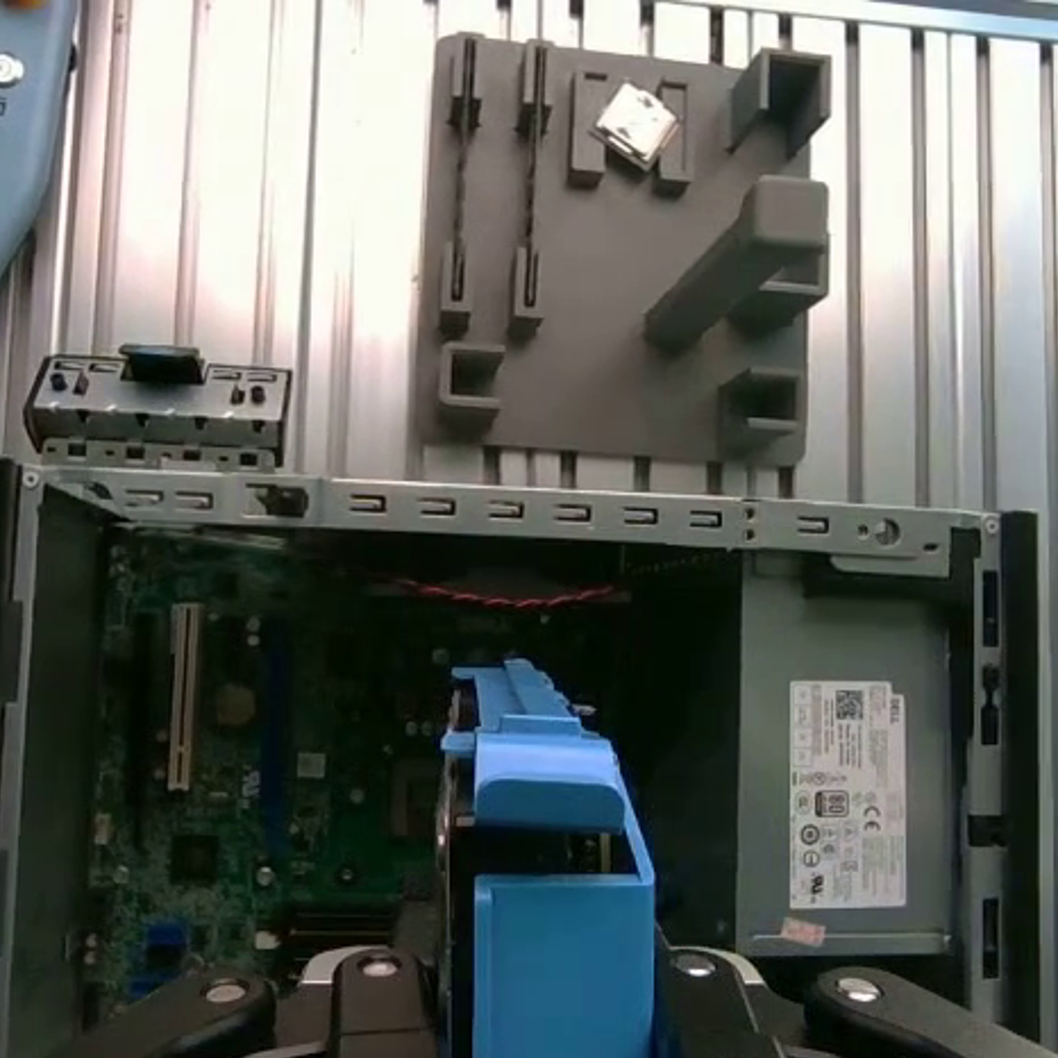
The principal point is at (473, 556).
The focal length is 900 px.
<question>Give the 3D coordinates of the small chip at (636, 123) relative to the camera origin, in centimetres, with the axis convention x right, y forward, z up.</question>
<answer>(8.6, 46.5, 22.6)</answer>
